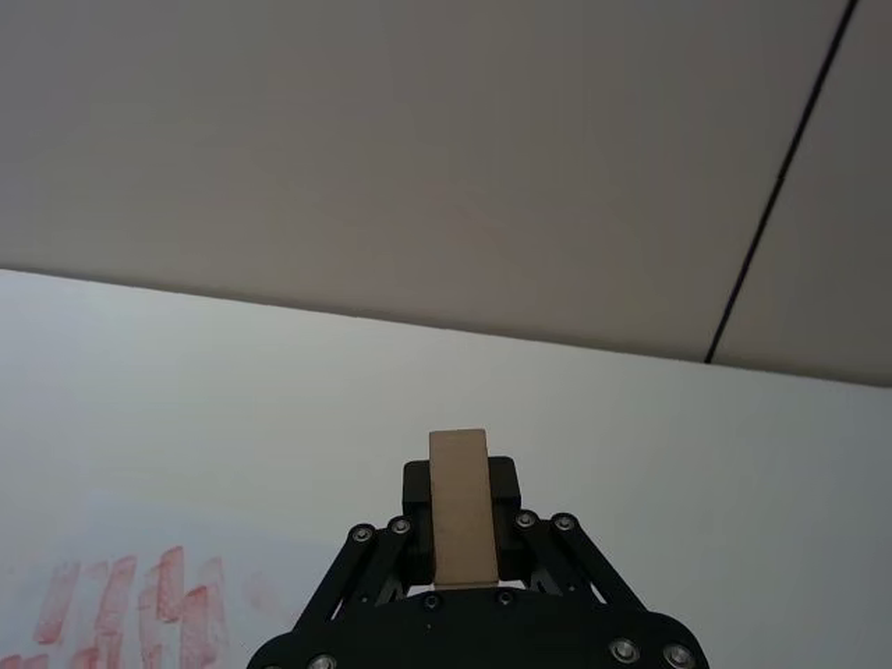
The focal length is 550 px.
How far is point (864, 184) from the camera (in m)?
0.306
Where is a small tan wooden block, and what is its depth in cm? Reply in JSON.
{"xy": [466, 558], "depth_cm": 14.8}
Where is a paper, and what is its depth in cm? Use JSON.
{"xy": [149, 586], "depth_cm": 28.9}
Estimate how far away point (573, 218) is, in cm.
36.0
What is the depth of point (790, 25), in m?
0.266
